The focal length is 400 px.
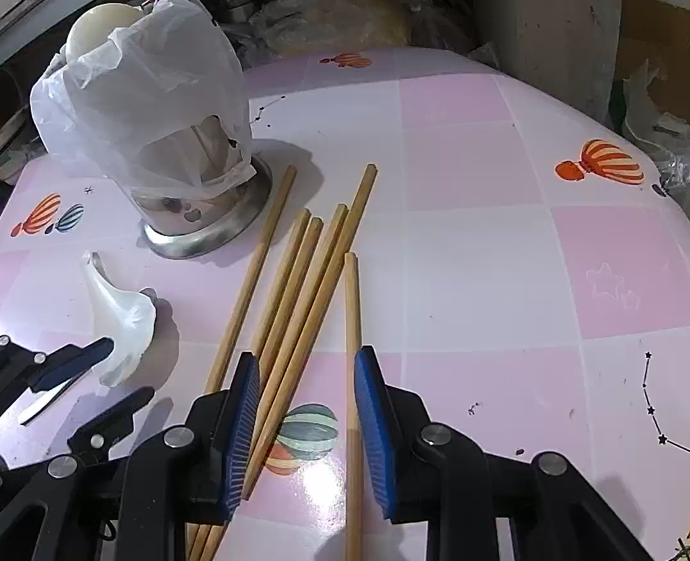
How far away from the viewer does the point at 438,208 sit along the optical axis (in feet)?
0.84

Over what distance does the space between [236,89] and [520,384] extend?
239 mm

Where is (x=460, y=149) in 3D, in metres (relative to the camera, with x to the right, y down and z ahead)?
(0.091, -0.100, 0.286)

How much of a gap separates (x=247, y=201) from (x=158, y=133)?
0.333ft

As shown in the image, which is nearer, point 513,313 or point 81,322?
point 513,313

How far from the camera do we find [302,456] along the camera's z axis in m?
0.18

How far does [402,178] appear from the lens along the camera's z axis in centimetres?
27.9

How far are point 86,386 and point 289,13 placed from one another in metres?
0.45

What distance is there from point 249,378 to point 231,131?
0.608 ft

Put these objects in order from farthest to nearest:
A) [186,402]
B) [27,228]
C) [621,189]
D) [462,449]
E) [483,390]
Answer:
[27,228]
[621,189]
[186,402]
[483,390]
[462,449]

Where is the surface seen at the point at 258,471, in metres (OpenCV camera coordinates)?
(-0.042, 0.099, 0.183)

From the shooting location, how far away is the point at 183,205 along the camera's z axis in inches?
9.96

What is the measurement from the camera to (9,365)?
15.5cm

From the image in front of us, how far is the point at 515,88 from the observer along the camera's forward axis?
323mm

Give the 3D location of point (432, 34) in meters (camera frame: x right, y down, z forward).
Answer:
(0.133, -0.344, 0.471)

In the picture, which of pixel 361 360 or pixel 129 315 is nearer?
pixel 361 360

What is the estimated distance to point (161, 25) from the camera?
161 millimetres

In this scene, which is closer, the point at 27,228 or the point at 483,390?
the point at 483,390

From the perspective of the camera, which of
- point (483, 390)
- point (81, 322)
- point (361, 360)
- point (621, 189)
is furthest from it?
point (81, 322)

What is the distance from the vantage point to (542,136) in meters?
0.28

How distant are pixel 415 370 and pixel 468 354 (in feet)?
0.10

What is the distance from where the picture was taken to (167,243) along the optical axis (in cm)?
27.9

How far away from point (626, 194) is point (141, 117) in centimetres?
32.4
